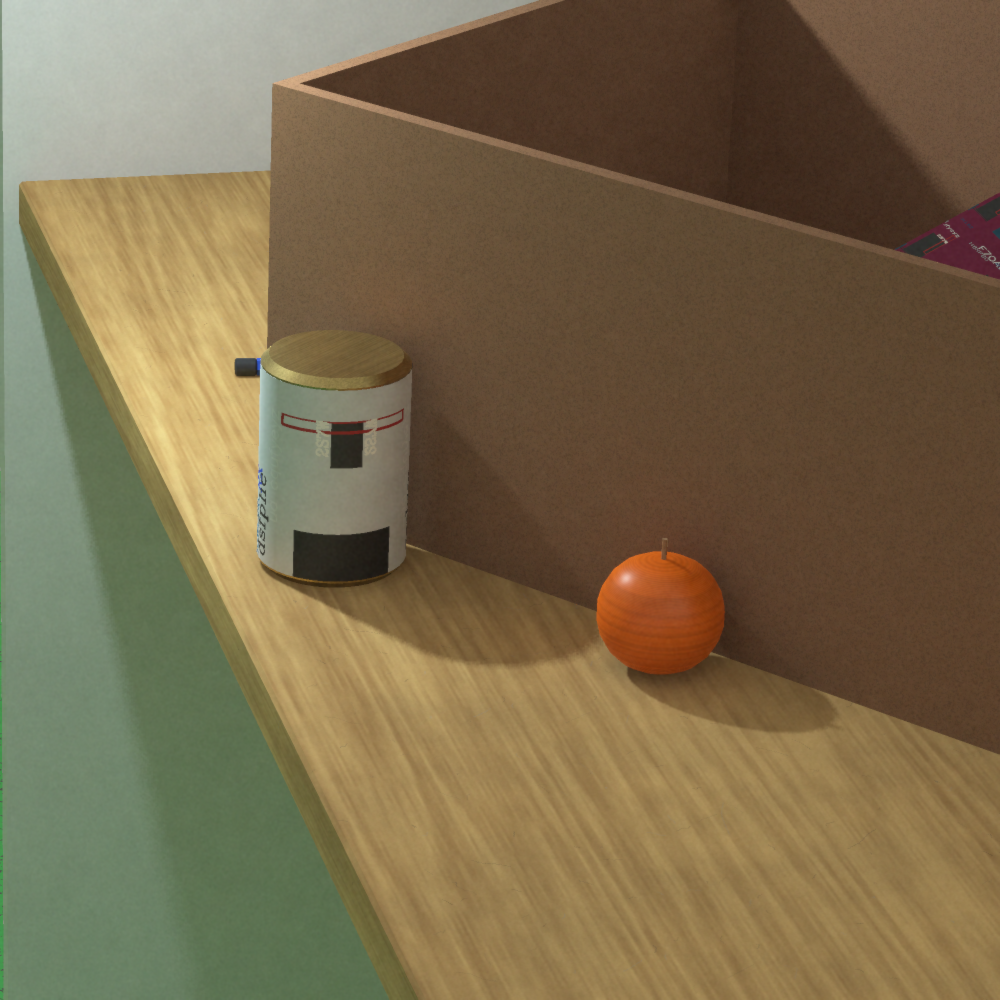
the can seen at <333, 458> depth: 1.99 m
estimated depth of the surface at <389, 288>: 2.04 m
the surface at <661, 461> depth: 1.96 m
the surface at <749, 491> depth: 1.93 m
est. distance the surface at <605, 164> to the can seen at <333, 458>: 0.36 m
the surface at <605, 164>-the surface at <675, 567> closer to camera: the surface at <675, 567>
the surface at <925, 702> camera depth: 1.90 m
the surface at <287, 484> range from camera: 2.01 m
